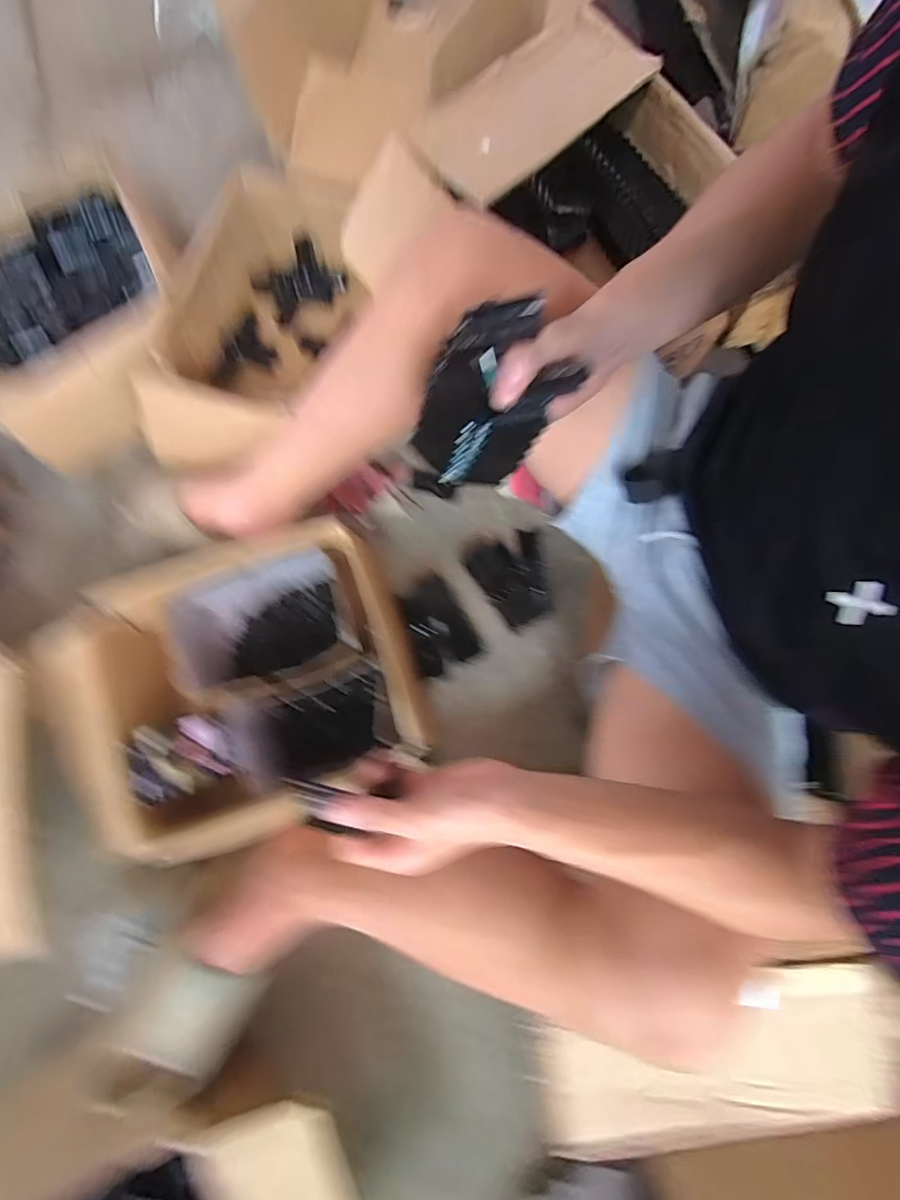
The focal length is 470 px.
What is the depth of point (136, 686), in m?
0.522
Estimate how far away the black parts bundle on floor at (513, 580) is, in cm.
66.2
